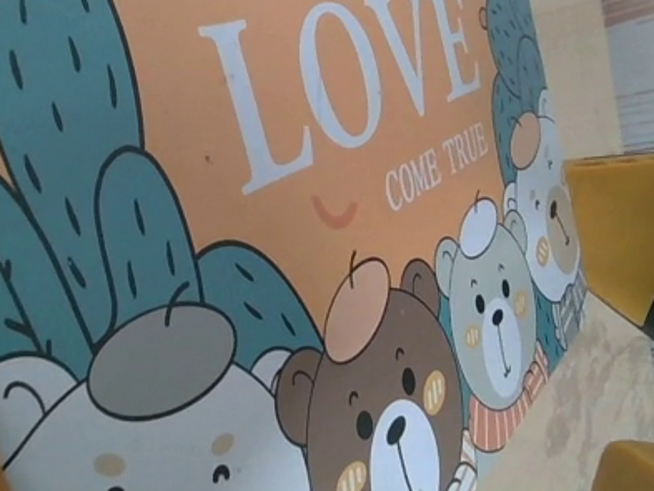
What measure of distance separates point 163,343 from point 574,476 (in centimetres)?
37.6

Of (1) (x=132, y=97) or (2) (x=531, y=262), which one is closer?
(1) (x=132, y=97)

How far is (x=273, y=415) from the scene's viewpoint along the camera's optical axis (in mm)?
91

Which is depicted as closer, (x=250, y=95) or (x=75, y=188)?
(x=75, y=188)

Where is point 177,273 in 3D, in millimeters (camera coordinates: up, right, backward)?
(-3, -19, -79)

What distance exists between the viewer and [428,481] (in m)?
0.123

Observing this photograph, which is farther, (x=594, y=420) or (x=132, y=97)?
(x=594, y=420)

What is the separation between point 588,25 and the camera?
464 mm

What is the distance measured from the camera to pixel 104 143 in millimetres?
72

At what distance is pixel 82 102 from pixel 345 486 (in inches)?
2.75

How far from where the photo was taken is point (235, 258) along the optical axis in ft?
0.285

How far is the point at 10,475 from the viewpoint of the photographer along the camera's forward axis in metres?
0.063

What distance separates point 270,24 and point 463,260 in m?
0.066

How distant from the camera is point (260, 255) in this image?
91 millimetres

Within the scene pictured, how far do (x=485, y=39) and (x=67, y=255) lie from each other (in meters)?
0.119

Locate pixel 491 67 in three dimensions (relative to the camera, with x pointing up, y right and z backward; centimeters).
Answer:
(4.2, 3.8, -15.7)

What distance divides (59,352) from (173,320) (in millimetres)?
15

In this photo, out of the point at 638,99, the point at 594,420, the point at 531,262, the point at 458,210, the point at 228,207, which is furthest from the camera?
the point at 638,99

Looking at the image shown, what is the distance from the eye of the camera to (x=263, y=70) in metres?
0.093

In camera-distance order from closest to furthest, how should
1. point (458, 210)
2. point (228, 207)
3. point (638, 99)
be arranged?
point (228, 207) < point (458, 210) < point (638, 99)

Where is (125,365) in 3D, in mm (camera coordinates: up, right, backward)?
(-14, -23, -73)

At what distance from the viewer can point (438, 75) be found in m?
0.135

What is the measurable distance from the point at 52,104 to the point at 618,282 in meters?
0.198
